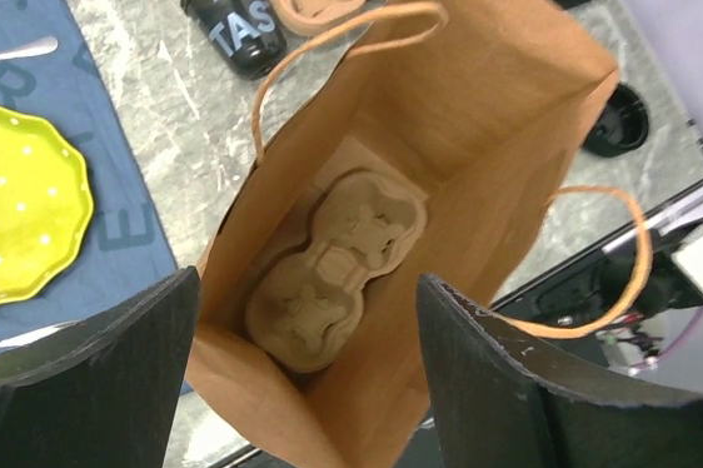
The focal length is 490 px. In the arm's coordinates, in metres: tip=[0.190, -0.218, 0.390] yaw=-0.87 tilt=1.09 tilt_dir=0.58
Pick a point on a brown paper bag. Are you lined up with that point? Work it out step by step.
Brown paper bag: pixel (475, 114)
Where the gripper would land if it went straight down: (241, 308)
Gap right in the image ~ 0.161 m
Gap up in the image ~ 0.146 m
Image right, in the arm's axes = (cos(yaw), sin(yaw)) = (cos(-0.87), sin(-0.87)) = (0.645, -0.764)
Image up, in the arm's axes = (-sin(yaw), cos(yaw)) = (0.764, 0.645)
Move = gap right * image right + gap up * image up = 0.161 * (0.645, -0.764) + 0.146 * (0.764, 0.645) = (0.215, -0.029) m
Target = tip + move = (0.190, -0.218) + (0.215, -0.029) = (0.405, -0.247) m
Distance to move = sqrt(0.215**2 + (-0.029)**2) = 0.217 m
Lined up (within 0.02 m)? 0.217 >= 0.02, so no
